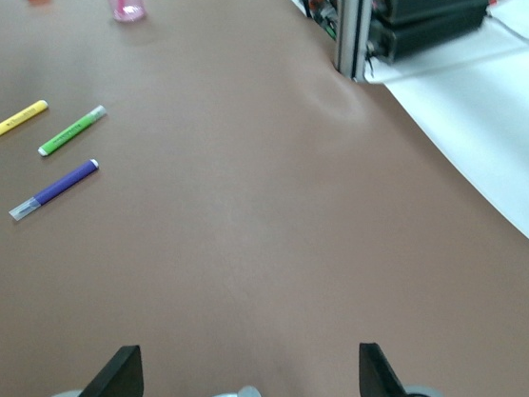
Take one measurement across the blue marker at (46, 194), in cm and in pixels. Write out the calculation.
Real size: about 13.1 cm
Edge pixels: (13, 216), (97, 162)
Size in the image = sqrt((97 - 13)^2 + (216 - 162)^2) = 100 px
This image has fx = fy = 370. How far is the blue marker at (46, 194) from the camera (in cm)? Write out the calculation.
Distance = focal length * real size / size in the image = 370 * 13.1 / 100 = 48.5 cm
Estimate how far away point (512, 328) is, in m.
0.353
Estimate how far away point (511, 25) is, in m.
0.764
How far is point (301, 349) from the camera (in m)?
0.355
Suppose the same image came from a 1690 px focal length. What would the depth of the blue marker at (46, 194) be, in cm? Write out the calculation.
Distance = focal length * real size / size in the image = 1690 * 13.1 / 100 = 221.4 cm
